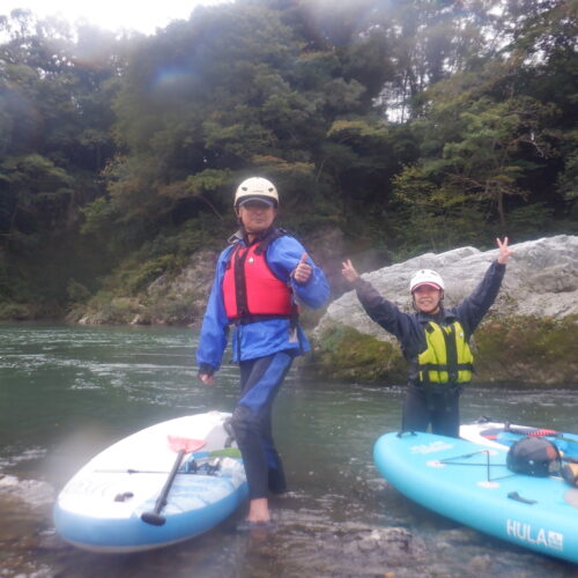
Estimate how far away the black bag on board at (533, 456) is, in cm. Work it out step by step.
Endpoints: (506, 458), (561, 457)
Real size ≈ 27.6 cm
Size in pixels = sqrt((561 - 506)^2 + (458 - 457)^2) = 55 px
Focal length ≈ 550 px
Distance from the camera = focal length * real size / size in pixels = 550 * 27.6 / 55 = 276.0 cm
